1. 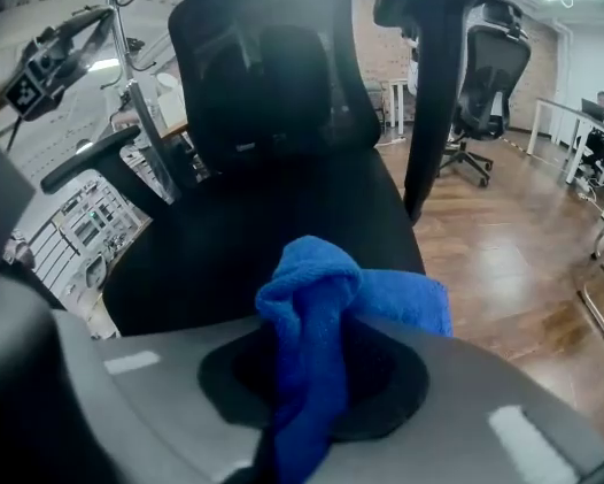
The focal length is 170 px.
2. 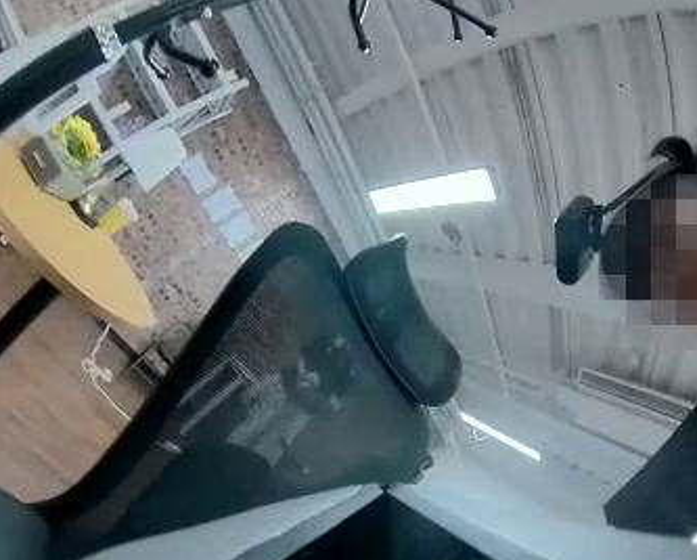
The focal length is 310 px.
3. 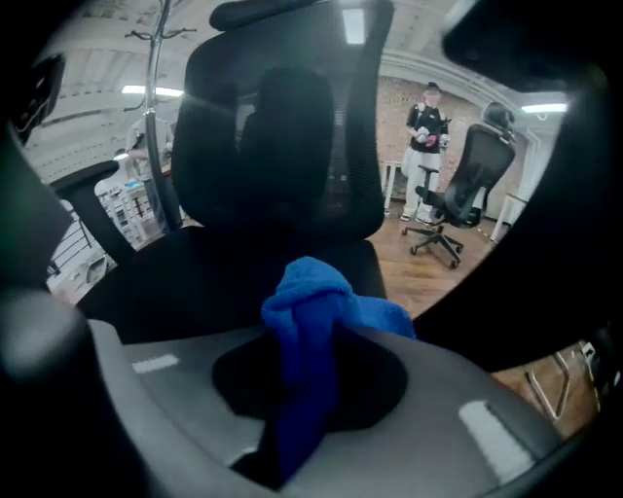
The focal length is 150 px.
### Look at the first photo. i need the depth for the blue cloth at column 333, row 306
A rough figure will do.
Approximately 89 mm.

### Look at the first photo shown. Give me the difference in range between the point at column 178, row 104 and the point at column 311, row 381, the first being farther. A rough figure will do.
Approximately 598 mm.

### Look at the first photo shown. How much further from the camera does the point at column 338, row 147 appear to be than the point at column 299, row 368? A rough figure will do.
Approximately 262 mm.

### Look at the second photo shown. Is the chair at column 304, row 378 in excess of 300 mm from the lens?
Yes.

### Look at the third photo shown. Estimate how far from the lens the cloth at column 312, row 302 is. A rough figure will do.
Approximately 86 mm.

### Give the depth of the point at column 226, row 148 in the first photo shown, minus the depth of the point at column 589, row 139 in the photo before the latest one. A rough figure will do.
-937 mm.

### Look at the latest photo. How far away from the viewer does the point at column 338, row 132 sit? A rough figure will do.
Approximately 174 mm.

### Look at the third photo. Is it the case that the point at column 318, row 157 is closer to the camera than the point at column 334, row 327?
No.

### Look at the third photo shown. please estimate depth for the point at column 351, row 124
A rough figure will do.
Approximately 165 mm.

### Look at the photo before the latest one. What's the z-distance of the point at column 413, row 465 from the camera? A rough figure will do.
Approximately 530 mm.

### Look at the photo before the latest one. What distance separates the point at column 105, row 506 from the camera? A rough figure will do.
Approximately 217 mm.

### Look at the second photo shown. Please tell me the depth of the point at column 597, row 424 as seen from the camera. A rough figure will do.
Approximately 1905 mm.

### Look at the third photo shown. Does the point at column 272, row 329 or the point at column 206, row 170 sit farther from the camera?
The point at column 206, row 170.

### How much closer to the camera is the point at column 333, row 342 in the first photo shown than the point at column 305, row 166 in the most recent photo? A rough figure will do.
119 mm.

